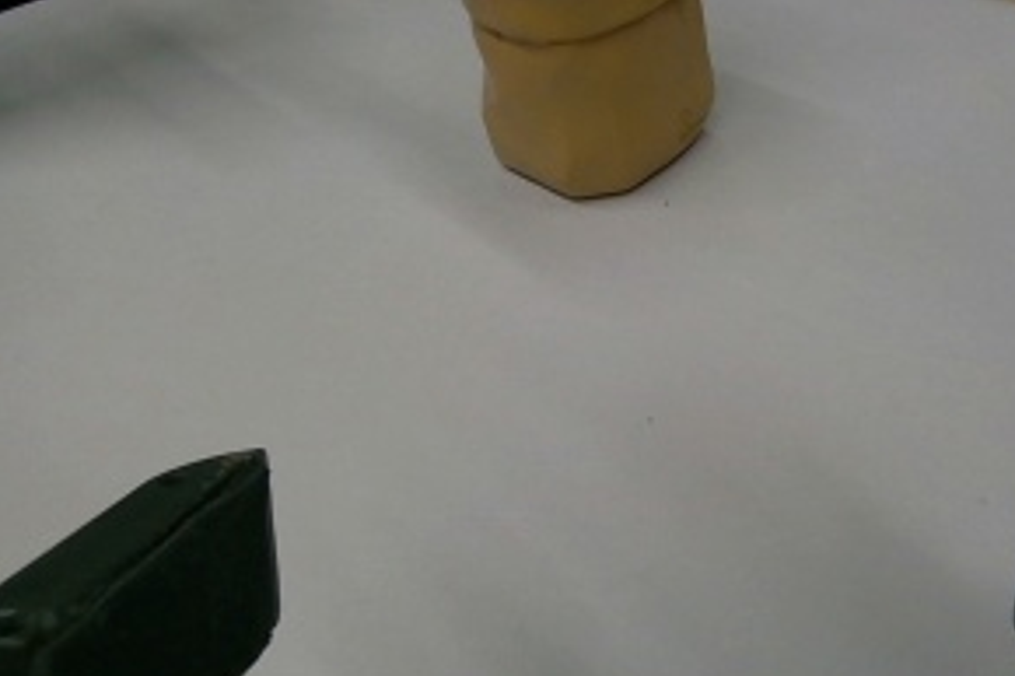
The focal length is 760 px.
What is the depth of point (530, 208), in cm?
27.5
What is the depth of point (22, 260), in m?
0.30
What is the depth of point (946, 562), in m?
0.17
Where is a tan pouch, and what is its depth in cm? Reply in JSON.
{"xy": [600, 75], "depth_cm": 23.7}
